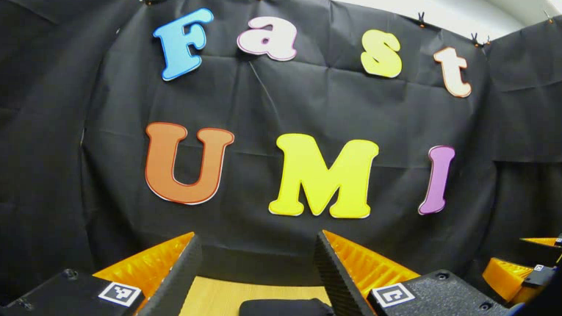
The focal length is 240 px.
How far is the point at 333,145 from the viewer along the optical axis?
51.4cm

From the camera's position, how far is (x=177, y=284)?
87 millimetres

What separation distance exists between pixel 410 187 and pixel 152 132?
65.4cm

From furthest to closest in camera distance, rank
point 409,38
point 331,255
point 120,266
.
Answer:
point 409,38 > point 331,255 > point 120,266

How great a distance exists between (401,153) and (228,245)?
48.6 centimetres

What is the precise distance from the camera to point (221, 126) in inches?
20.60

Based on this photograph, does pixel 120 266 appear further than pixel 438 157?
No

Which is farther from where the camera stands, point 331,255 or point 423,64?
point 423,64

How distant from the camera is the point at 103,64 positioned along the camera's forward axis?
0.48m

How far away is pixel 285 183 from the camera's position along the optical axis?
52.4 cm

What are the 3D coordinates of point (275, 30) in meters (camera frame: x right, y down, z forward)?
(-0.010, -0.356, 0.502)

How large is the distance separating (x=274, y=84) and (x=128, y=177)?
1.511 ft

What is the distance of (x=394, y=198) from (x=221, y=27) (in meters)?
0.65

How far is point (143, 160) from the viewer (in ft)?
1.73

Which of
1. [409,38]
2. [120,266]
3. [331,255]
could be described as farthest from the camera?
[409,38]

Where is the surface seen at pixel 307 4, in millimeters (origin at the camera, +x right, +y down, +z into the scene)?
(77, -451, 490)

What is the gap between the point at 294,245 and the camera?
0.54m

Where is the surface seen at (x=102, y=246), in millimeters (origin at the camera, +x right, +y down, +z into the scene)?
(-538, 326, 520)

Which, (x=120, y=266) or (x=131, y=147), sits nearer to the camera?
(x=120, y=266)

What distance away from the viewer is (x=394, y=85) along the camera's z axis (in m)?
0.50

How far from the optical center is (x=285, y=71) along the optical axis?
506 millimetres

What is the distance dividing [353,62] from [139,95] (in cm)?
55.3

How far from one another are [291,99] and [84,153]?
589 mm
